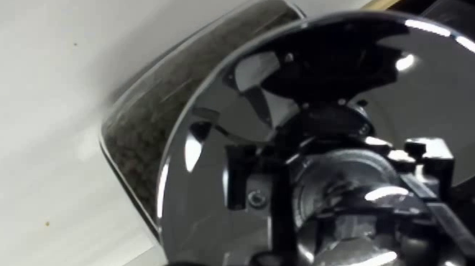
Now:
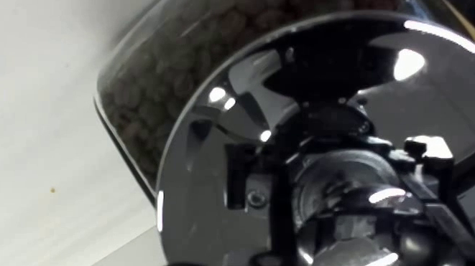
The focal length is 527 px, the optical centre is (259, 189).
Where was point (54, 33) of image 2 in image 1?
[62, 92]
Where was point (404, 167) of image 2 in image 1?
moved
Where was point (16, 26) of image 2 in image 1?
[33, 86]
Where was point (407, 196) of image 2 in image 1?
moved
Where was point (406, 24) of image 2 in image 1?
moved
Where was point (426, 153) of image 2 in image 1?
moved
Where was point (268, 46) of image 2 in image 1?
moved
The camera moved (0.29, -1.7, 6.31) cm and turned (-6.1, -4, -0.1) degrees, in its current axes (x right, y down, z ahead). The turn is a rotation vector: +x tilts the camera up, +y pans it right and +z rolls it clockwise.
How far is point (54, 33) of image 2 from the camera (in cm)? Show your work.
In image 1: (62, 92)
Lens distortion: small
With the camera's turn undone = (62, 92) rotated by (6.1, 4, 0.1) degrees = (99, 35)
Disparity in x = 99 − 54 = 45 px
Pixels from centre = 99 − 259 = -160 px
Depth = (focal length × move right − pixels from centre × move ahead) ÷ disparity = (527 × 0.29 − (-160) × 6.31) ÷ 45 = (152.83 − (-1009.6)) ÷ 45 = 1162.43 ÷ 45 = 25.8 cm
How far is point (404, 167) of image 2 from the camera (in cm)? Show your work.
In image 1: it moved, so can't triangulate
Depth ≈ 16.5 cm
